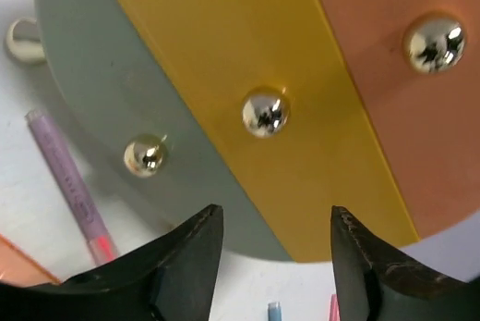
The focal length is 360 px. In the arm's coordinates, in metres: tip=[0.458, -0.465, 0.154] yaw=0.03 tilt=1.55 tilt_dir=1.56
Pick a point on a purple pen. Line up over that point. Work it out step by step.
Purple pen: at (48, 136)
Where the gripper would land: (72, 271)
Offset right in the picture ≈ -0.045 m
Offset up in the picture ≈ 0.064 m
Picture right, in the arm's axes = (cos(yaw), sin(yaw)) = (cos(0.03), sin(0.03)) = (1.000, 0.030)
Picture up, in the arm's axes = (-sin(yaw), cos(yaw)) = (-0.030, 1.000)
Move = offset right × picture right + offset up × picture up = -0.045 × (1.000, 0.030) + 0.064 × (-0.030, 1.000) = (-0.047, 0.063) m
New position = tip + move = (0.458, -0.465) + (-0.047, 0.063) = (0.411, -0.402) m
Length of the move = √((-0.047)² + 0.063²) = 0.079 m
Lined up before moving (within 0.02 m)? 0.079 ≥ 0.02, so no
